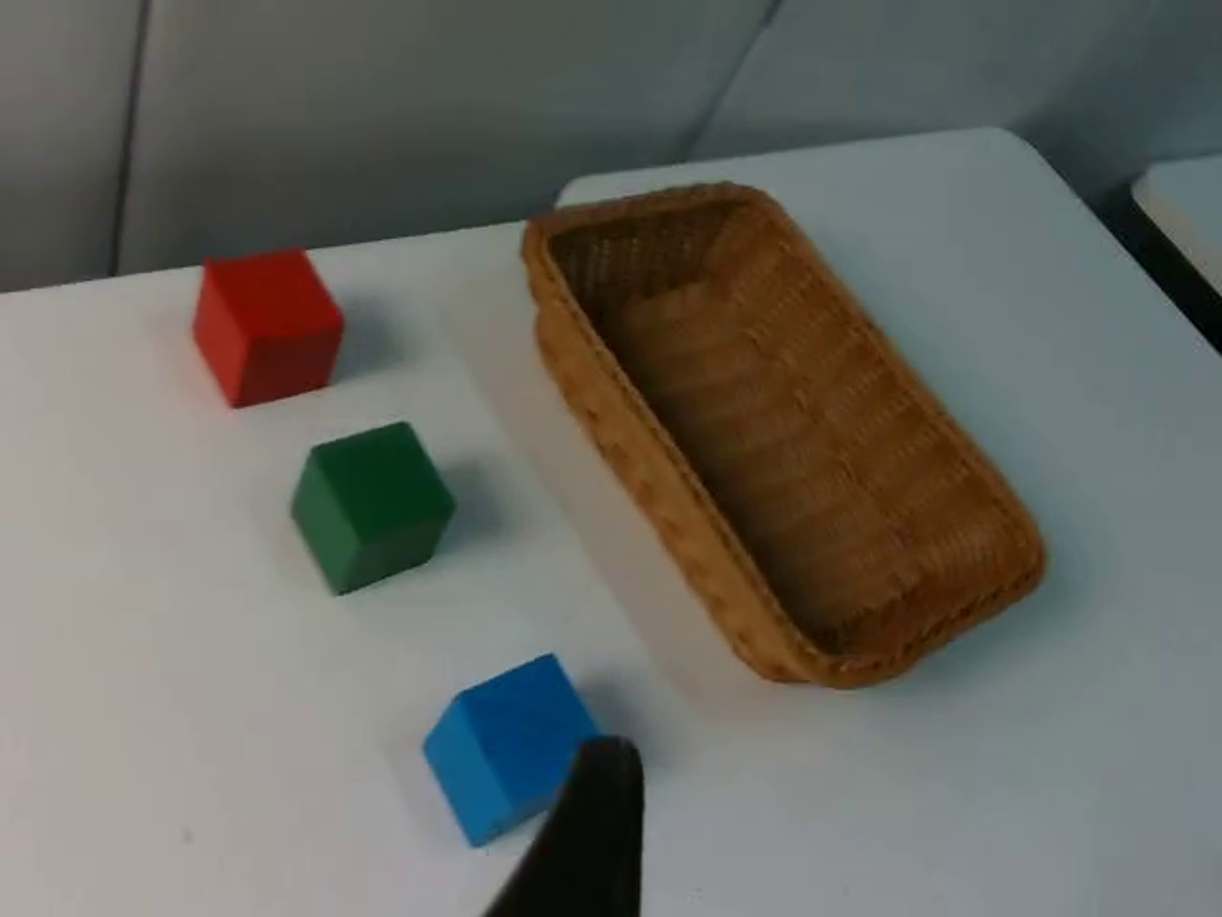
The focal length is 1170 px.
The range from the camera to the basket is 65.6 cm.
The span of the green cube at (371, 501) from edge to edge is 6.4 cm.
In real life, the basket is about 29.8 cm long.
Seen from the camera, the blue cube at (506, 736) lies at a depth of 45.3 cm.
